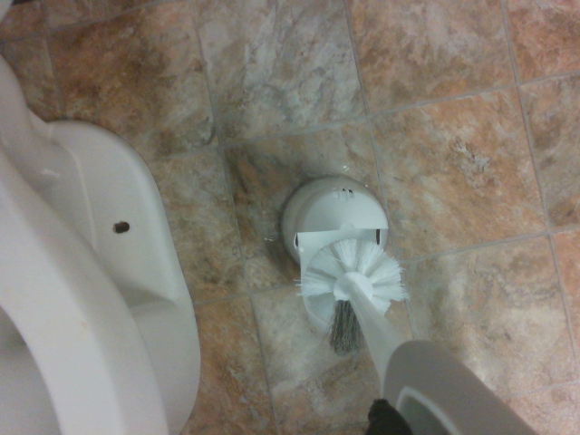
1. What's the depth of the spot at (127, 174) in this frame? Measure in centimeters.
76 centimeters
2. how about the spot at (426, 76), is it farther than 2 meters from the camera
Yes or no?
No
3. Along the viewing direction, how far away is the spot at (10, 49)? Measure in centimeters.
78 centimeters
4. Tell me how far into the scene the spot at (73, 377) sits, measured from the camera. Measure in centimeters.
38 centimeters
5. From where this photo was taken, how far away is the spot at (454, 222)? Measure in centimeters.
77 centimeters
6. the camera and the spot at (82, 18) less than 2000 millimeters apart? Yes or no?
Yes
